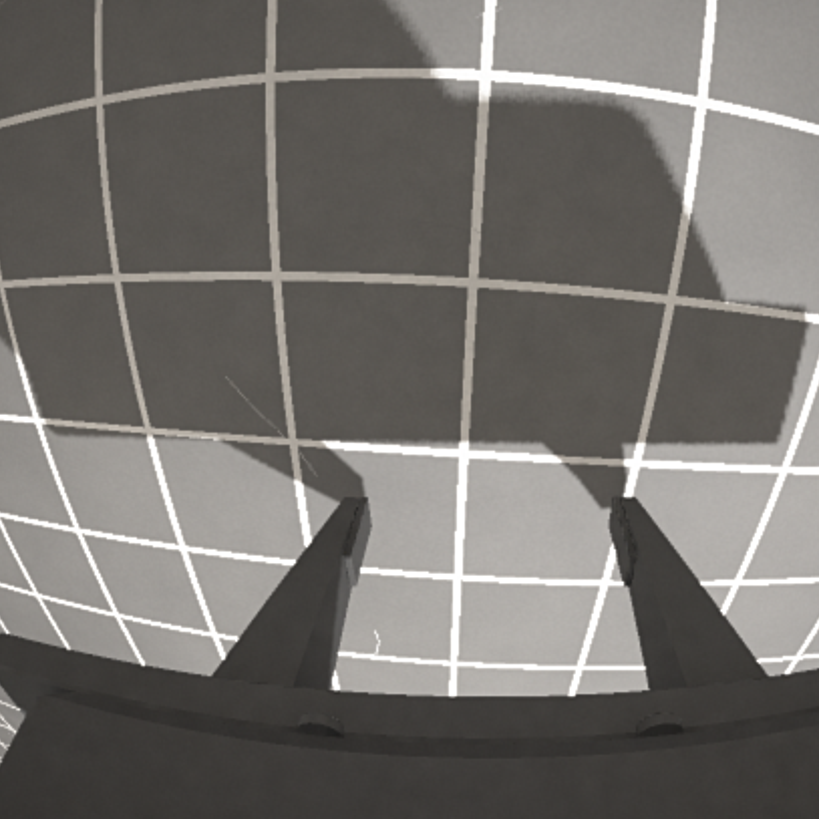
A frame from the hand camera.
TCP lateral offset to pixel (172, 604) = Left by 7.7 centimeters
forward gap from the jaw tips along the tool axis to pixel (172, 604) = 0.5 centimeters
